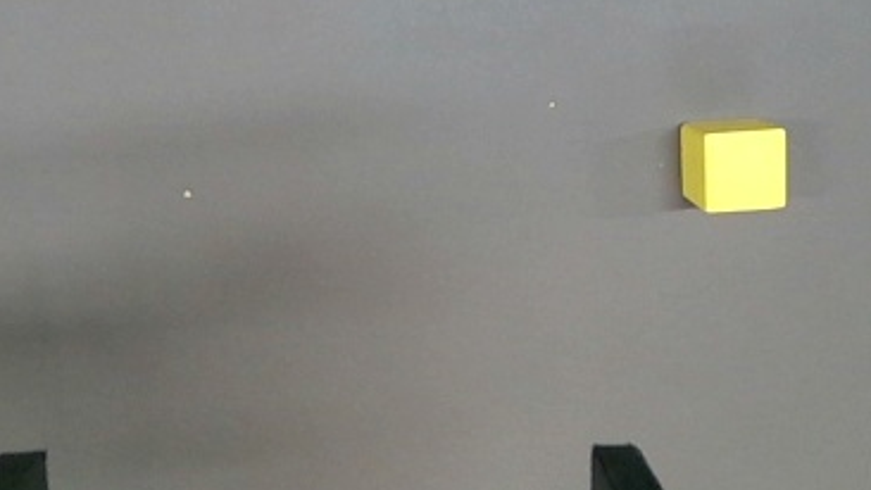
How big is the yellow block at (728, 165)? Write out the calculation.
Physical size: about 6.2 cm
Edges: (681, 165), (786, 165)
Size in the image = 786 - 681 = 105 px
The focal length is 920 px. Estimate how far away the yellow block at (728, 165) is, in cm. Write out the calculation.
Distance from the camera = focal length * physical size / size in the image = 920 * 6.2 / 105 = 54.3 cm
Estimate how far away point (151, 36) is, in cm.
59.8
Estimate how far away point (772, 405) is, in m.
0.628
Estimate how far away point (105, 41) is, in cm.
59.8
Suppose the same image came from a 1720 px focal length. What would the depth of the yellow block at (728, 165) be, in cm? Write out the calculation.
Distance from the camera = focal length * physical size / size in the image = 1720 * 6.2 / 105 = 101.6 cm
